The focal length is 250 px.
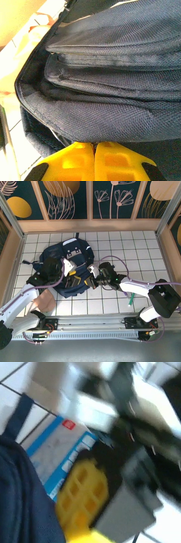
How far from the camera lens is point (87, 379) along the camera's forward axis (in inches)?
4.40

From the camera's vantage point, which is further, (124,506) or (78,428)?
(78,428)

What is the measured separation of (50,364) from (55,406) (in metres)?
0.03

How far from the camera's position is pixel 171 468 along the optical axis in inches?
6.27

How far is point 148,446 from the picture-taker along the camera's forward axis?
15.7 cm

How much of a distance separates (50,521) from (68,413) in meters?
0.09

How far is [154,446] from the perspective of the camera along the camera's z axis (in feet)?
0.51

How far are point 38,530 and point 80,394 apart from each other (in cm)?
9.7

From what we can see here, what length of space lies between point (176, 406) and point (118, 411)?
2.19 inches

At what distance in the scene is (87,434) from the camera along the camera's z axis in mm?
390

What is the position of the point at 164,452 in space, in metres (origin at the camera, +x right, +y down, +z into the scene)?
(0.042, 0.000, 0.149)

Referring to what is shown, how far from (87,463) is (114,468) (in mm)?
25

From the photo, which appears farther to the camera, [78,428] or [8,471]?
[78,428]

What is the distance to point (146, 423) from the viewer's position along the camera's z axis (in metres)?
0.16

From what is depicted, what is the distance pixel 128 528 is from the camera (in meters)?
0.17

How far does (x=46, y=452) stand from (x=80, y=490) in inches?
7.49

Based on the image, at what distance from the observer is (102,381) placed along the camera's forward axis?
0.375 feet

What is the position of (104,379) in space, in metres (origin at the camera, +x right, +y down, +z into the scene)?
(0.006, -0.032, 0.114)

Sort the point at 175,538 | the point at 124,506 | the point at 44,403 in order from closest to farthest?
the point at 44,403 → the point at 124,506 → the point at 175,538

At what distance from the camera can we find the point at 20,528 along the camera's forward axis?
0.535 ft

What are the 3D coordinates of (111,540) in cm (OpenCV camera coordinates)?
(1.4, 5.9, 16.5)

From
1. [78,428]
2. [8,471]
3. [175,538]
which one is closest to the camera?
[8,471]
